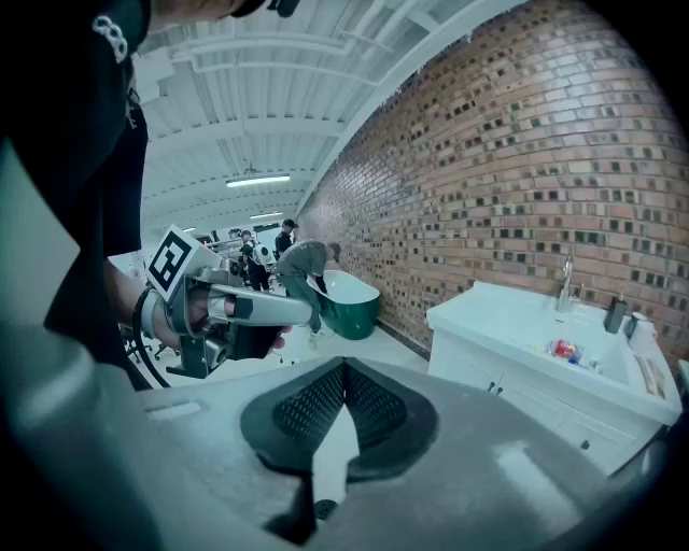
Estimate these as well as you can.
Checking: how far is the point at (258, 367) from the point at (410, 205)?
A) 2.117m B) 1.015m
A
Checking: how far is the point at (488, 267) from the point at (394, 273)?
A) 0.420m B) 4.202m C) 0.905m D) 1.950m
C
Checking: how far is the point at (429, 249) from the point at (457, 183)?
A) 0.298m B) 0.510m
B
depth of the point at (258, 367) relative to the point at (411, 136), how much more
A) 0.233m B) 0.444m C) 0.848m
B
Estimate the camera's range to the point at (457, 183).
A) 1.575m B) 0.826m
B
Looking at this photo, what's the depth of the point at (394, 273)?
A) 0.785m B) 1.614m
B
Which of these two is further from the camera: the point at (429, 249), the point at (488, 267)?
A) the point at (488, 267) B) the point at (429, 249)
B
